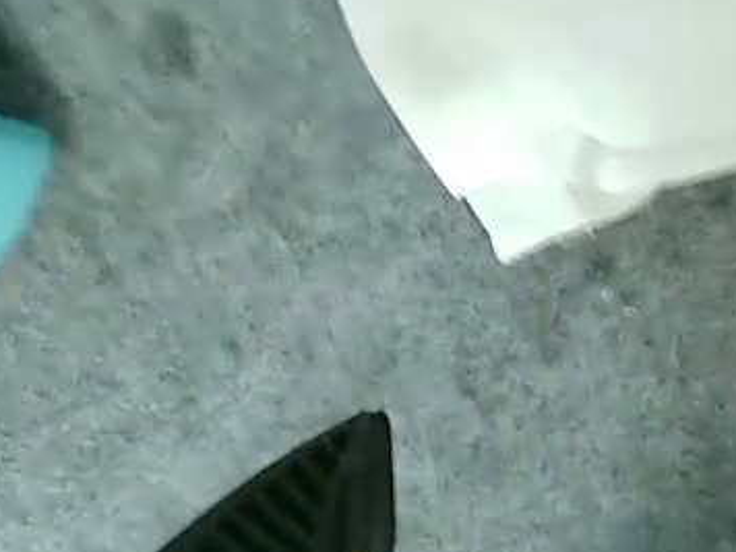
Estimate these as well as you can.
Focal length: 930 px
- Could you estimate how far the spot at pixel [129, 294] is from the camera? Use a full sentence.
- In this image, the depth of the spot at pixel [129, 294] is roughly 209 mm.
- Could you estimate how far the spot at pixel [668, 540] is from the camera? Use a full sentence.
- In this image, the depth of the spot at pixel [668, 540] is roughly 227 mm.
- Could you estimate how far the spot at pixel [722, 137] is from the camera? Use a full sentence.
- In this image, the depth of the spot at pixel [722, 137] is roughly 172 mm.
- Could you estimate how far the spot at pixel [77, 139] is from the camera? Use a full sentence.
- In this image, the depth of the spot at pixel [77, 139] is roughly 196 mm.
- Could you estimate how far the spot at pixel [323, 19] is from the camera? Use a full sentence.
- In this image, the depth of the spot at pixel [323, 19] is roughly 184 mm.
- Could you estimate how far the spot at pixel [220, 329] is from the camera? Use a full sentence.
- In this image, the depth of the spot at pixel [220, 329] is roughly 211 mm.
